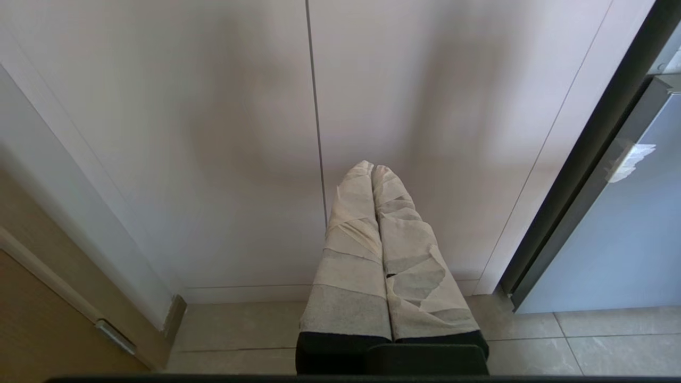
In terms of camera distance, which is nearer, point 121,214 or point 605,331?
point 121,214

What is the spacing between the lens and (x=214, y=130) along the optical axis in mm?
650

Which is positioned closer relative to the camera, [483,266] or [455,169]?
[455,169]

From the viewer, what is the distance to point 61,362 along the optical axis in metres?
0.646

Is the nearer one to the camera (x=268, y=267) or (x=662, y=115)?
(x=662, y=115)

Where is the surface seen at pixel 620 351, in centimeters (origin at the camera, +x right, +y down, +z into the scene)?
(82.5, 45.9, 101.1)

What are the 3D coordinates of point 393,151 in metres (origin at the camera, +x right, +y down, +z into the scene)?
(0.110, -0.087, 0.703)

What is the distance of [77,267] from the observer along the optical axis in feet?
2.191

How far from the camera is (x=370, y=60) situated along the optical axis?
0.567m

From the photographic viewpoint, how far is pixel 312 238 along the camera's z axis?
891 millimetres

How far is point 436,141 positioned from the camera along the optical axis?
2.260ft

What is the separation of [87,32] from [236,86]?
0.219m

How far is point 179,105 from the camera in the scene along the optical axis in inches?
24.00

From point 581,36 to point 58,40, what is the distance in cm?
80.3

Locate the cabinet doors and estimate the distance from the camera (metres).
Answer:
[213,133], 0.655 metres

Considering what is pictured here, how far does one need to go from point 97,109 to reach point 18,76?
108 mm

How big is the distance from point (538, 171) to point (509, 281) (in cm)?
46.4

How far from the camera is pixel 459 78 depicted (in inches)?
23.39
